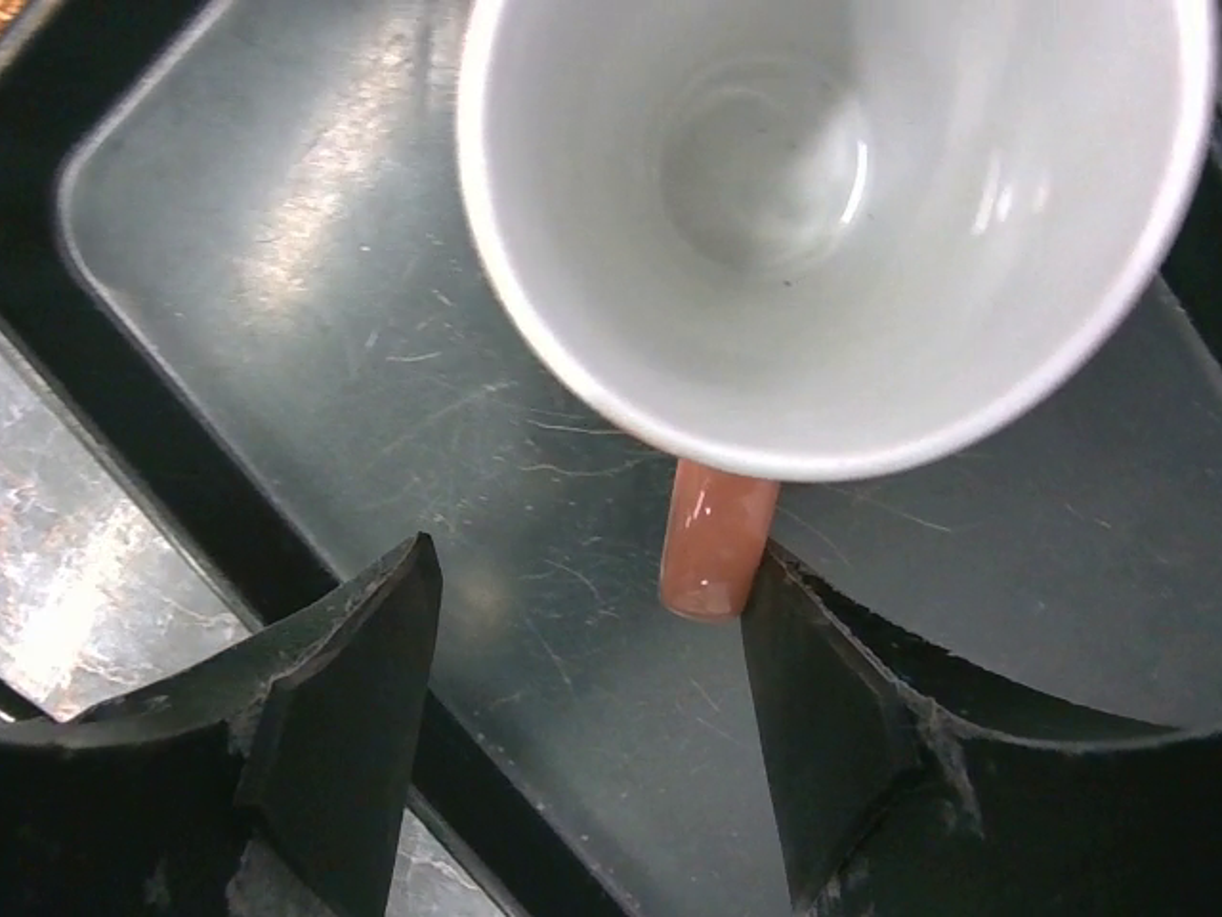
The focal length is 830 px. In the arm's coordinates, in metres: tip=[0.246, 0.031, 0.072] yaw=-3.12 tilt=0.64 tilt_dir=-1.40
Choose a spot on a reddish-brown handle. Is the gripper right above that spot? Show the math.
Reddish-brown handle: pixel (720, 516)
Spot straight below the gripper: (618, 461)
Error right in the picture ≈ 0.023 m
Error up in the picture ≈ 0.012 m, after correcting for the viewing angle (in raw pixels, the point is below the landing spot)
Picture right, in the arm's axes = (cos(yaw), sin(yaw)) = (cos(-3.12), sin(-3.12)) = (-1.000, -0.022)
Picture up, in the arm's axes = (-sin(yaw), cos(yaw)) = (0.022, -1.000)
Move = error right * picture right + error up * picture up = 0.023 * (-1.000, -0.022) + 0.012 * (0.022, -1.000) = (-0.023, -0.013) m
New position = tip + move = (0.246, 0.031) + (-0.023, -0.013) = (0.223, 0.018) m
Length of the move = sqrt((-0.023)^2 + (-0.013)^2) = 0.026 m
Lined up (within 0.02 m)? 0.026 >= 0.02, so no
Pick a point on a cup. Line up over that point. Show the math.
Cup: pixel (827, 201)
Spot straight below the gripper: (618, 461)
Error right in the picture ≈ 0.043 m
Error up in the picture ≈ 0.063 m
Picture right, in the arm's axes = (cos(yaw), sin(yaw)) = (cos(-3.12), sin(-3.12)) = (-1.000, -0.022)
Picture up, in the arm's axes = (-sin(yaw), cos(yaw)) = (0.022, -1.000)
Move = error right * picture right + error up * picture up = 0.043 * (-1.000, -0.022) + 0.063 * (0.022, -1.000) = (-0.042, -0.064) m
New position = tip + move = (0.246, 0.031) + (-0.042, -0.064) = (0.204, -0.033) m
Length of the move = sqrt((-0.042)^2 + (-0.064)^2) = 0.077 m
Lined up to begin with (within 0.02 m)? 0.077 >= 0.02, so no
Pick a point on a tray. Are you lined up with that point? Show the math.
Tray: pixel (209, 253)
Spot straight below the gripper: (618, 461)
Error right in the picture ≈ -0.107 m
Error up in the picture ≈ 0.052 m
Picture right, in the arm's axes = (cos(yaw), sin(yaw)) = (cos(-3.12), sin(-3.12)) = (-1.000, -0.022)
Picture up, in the arm's axes = (-sin(yaw), cos(yaw)) = (0.022, -1.000)
Move = error right * picture right + error up * picture up = -0.107 * (-1.000, -0.022) + 0.052 * (0.022, -1.000) = (0.108, -0.050) m
New position = tip + move = (0.246, 0.031) + (0.108, -0.050) = (0.354, -0.019) m
Length of the move = sqrt(0.108^2 + (-0.050)^2) = 0.119 m
Lined up (within 0.02 m)? 0.119 >= 0.02, so no
